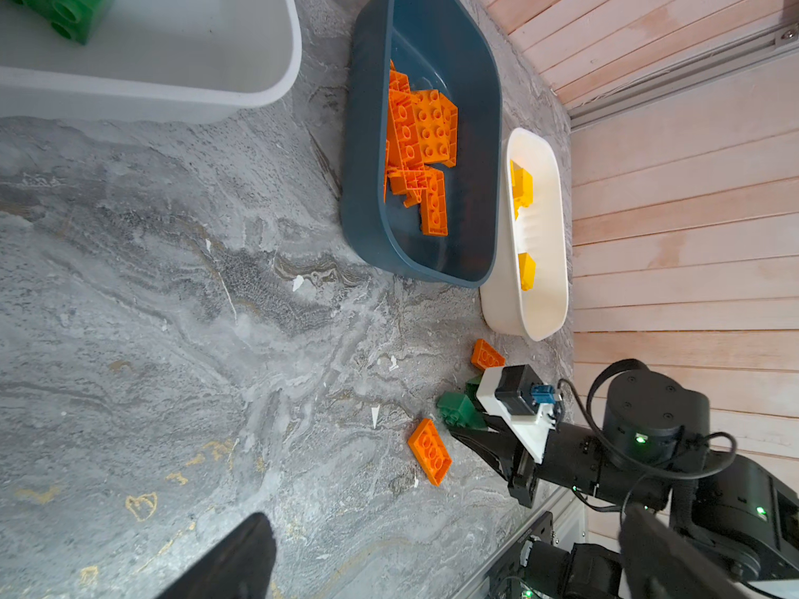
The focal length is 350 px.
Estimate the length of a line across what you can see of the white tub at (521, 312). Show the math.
Actual size ≈ 26.3 cm
Edges: (517, 335), (550, 146)
Size in pixels = sqrt((550 - 517)^2 + (335 - 146)^2) = 192 px
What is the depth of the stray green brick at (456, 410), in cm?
36.7
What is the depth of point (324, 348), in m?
0.291
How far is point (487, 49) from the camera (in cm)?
36.7
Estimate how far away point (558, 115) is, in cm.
70.4
